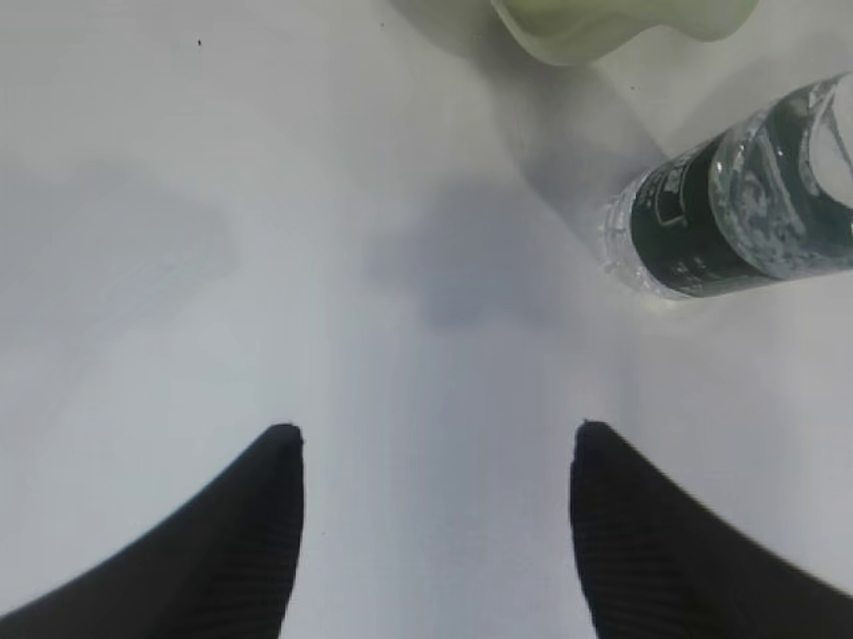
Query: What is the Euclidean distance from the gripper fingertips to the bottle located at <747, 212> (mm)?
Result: 132 mm
